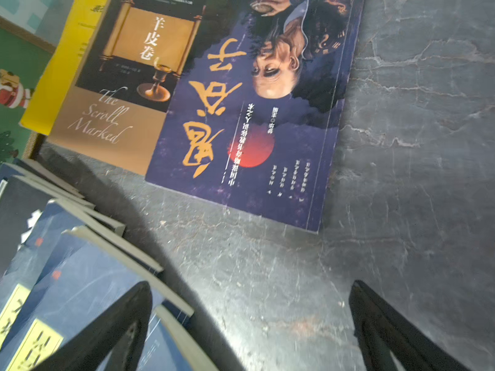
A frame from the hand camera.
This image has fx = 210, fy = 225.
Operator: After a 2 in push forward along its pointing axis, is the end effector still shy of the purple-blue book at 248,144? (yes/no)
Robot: yes
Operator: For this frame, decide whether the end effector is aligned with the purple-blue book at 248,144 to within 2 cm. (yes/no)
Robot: no
